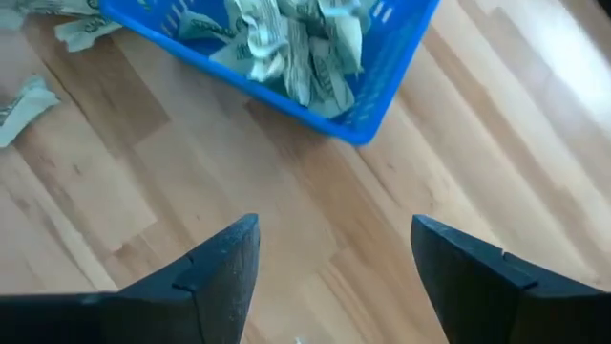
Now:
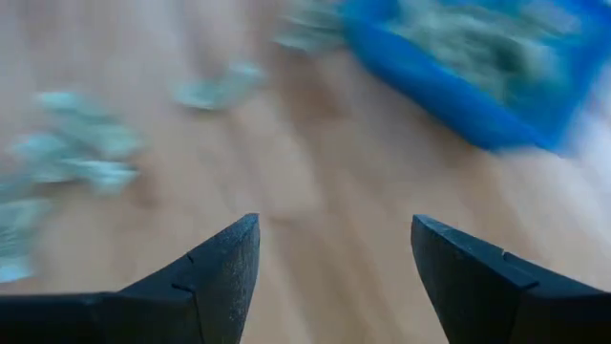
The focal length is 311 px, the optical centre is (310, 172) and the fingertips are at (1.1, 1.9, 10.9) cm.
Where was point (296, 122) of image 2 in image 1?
[117, 136]
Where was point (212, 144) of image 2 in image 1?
[18, 184]
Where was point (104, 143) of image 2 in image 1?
out of view
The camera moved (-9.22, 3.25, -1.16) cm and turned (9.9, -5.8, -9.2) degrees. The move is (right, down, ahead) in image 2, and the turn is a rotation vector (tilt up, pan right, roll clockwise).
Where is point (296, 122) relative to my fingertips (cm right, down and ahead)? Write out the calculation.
Same point in image 1: (117, 136)
Lens distortion: small
Corrected for the turn = (117, 136) rotated by (-9.9, 5.8, 9.2) degrees = (164, 164)
Shift in x = 164 - 296 = -132 px
Pixels from centre = 164 - 310 = -146 px
Depth = (focal length * move right - pixels from centre * move ahead) / shift = (311 * (-9.22) - (-146) * (-1.16)) / (-132) = (-2867.42 - 169.36) / (-132) = -3036.78 / (-132) = 23.0 cm
Right of the camera = (x - centre x) * depth / focal length = (296 - 310) * 23.0 / 311 = -1.0 cm
Down from the camera = (y - centre y) * depth / focal length = (122 - 172) * 23.0 / 311 = -3.7 cm
From the fingertips = (right, down, depth) - fingertips = (-1.0, -3.7, 23.0) - (1.1, 1.9, 10.9) = (-2.1, -5.6, 12.1) cm
Is that point where the fingertips would close? no
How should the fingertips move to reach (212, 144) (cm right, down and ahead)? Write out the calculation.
Same point in image 1: (18, 184)
Lens distortion: small
Corrected for the turn = (18, 184) rotated by (-9.9, 5.8, 9.2) degrees = (68, 194)
Shift in x = 68 - 212 = -144 px
Pixels from centre = 68 - 310 = -242 px
Depth = (focal length * move right - pixels from centre * move ahead) / shift = (311 * (-9.22) - (-242) * (-1.16)) / (-144) = (-2867.42 - 280.72) / (-144) = -3148.14 / (-144) = 21.9 cm
Right of the camera = (x - centre x) * depth / focal length = (212 - 310) * 21.9 / 311 = -6.9 cm
Down from the camera = (y - centre y) * depth / focal length = (144 - 172) * 21.9 / 311 = -2.0 cm
From the fingertips = (right, down, depth) - fingertips = (-6.9, -2.0, 21.9) - (1.1, 1.9, 10.9) = (-8.0, -3.9, 11.0) cm
Is that point where the fingertips would close? no
